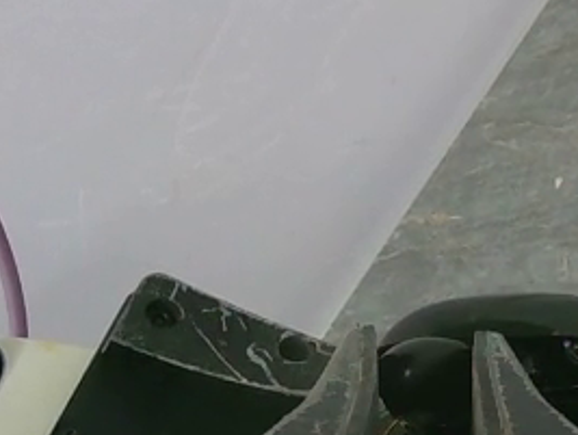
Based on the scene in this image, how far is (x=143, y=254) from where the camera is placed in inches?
28.47

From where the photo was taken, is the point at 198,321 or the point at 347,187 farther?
the point at 347,187

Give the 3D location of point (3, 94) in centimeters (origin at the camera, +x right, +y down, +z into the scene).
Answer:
(-20.2, -8.9, 65.8)

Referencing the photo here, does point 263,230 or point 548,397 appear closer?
point 548,397

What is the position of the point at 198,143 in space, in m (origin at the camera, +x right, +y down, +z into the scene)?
(-0.073, -0.061, 0.730)

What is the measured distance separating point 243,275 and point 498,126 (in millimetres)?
261

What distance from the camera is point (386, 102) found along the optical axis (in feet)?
2.662

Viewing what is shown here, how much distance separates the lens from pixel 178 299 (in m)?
0.209

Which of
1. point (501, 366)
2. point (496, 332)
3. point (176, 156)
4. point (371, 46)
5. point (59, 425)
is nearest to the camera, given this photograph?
point (501, 366)

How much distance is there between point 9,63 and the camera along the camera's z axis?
656 mm

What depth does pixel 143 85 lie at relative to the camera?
704 millimetres

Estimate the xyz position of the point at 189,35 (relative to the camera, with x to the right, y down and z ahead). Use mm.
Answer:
(-78, -147, 715)

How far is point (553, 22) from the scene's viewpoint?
0.764 m

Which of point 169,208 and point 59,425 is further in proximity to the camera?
point 169,208

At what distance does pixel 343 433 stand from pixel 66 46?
0.617 meters

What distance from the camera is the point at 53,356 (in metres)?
0.221

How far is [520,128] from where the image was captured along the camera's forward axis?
2.302 feet

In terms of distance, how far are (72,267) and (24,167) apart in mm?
84

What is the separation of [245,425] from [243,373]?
1.4 cm

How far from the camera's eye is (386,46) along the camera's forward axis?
802 millimetres

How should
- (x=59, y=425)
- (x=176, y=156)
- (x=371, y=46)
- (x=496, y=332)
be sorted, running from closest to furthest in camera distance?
1. (x=496, y=332)
2. (x=59, y=425)
3. (x=176, y=156)
4. (x=371, y=46)

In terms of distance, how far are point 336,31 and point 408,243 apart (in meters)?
0.208

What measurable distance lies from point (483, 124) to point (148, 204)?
29.6cm
